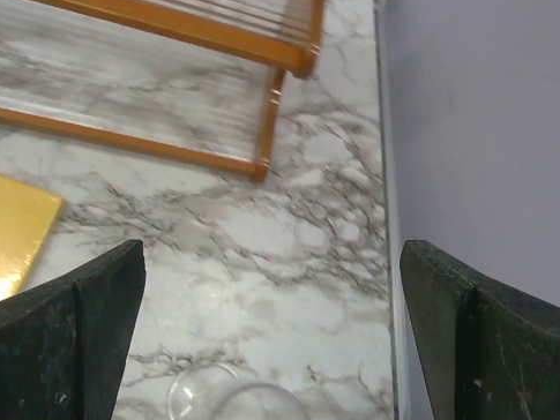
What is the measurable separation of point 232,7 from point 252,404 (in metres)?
0.433

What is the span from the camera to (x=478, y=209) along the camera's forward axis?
1.412ft

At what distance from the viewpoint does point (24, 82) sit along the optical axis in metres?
0.444

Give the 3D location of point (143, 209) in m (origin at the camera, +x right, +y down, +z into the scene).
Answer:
(-0.131, -0.001, 0.440)

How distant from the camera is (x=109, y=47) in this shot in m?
0.478

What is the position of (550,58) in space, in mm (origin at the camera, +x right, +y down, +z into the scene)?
(226, -127, 365)

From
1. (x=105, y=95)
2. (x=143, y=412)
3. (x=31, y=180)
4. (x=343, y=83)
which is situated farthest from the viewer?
(x=343, y=83)

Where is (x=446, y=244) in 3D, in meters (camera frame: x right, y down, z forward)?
(0.173, 0.035, 0.468)

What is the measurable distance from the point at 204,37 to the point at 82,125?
187 millimetres

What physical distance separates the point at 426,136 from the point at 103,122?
0.354m

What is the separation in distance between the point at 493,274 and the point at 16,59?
1.638ft

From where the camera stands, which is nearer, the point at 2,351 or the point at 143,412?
the point at 2,351

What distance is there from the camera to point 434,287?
116 millimetres

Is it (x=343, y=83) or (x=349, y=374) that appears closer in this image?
(x=349, y=374)

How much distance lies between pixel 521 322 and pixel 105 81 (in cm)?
47.2

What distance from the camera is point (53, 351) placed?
9.2 centimetres

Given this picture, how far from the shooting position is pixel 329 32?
0.563 metres

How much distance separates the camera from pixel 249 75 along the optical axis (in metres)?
0.513

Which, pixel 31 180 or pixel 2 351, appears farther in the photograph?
pixel 31 180

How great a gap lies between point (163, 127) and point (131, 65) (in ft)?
0.258

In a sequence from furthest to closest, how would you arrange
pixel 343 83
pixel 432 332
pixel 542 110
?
1. pixel 343 83
2. pixel 542 110
3. pixel 432 332

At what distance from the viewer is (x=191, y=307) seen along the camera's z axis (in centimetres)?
42.7

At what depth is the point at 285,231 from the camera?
0.472 metres
